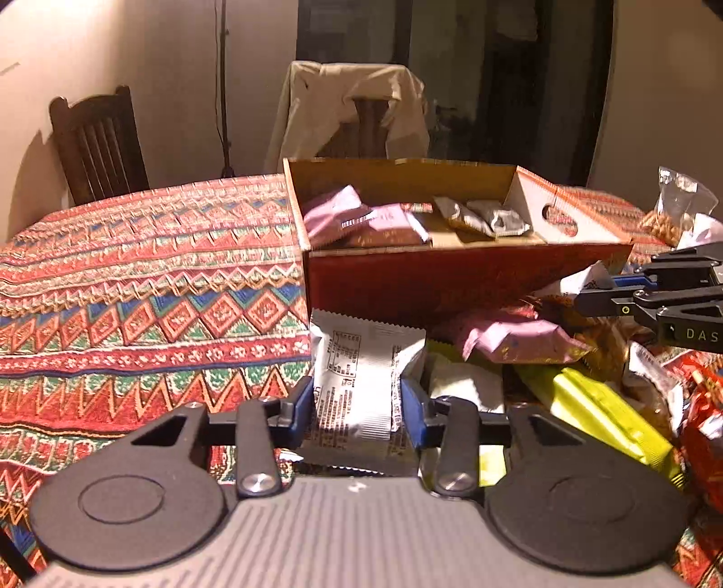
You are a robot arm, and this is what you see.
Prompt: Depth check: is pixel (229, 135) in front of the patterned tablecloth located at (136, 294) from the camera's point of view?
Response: no

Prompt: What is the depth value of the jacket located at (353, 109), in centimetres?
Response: 104.5

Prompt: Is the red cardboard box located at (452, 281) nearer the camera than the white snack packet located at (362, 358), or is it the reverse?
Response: white snack packet

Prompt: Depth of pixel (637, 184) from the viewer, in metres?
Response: 1.856

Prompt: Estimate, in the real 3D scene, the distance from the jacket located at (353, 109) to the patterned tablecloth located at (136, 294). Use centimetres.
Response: 104.5

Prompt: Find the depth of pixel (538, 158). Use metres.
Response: 2.090

